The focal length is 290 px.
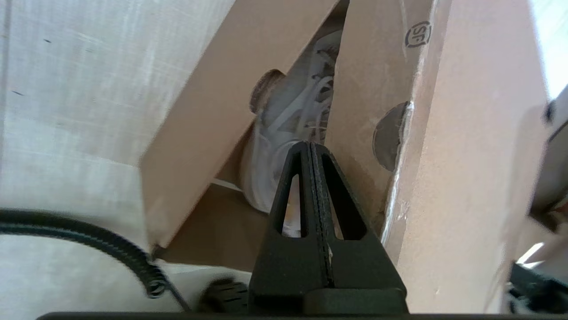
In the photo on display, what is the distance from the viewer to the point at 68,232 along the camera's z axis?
0.251 meters

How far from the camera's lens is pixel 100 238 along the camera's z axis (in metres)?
0.266

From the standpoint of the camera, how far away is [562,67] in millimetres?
581
